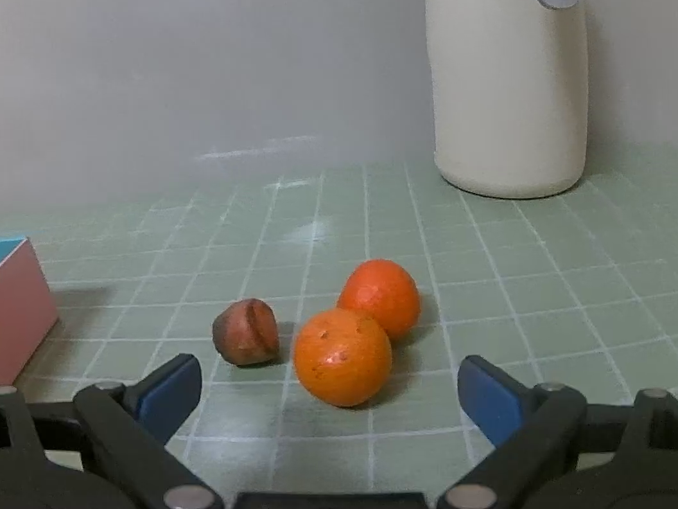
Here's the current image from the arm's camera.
Which side of the white thermos jug at [505, 22], left or right, should a spoon go if it must sit between the white thermos jug at [505, 22] and the small brown fruit at [245, 335] in the picture? -> Left.
Viewed in portrait after an anticlockwise quarter-turn, does the white thermos jug at [505, 22] lie toward the top or bottom? -> Top.
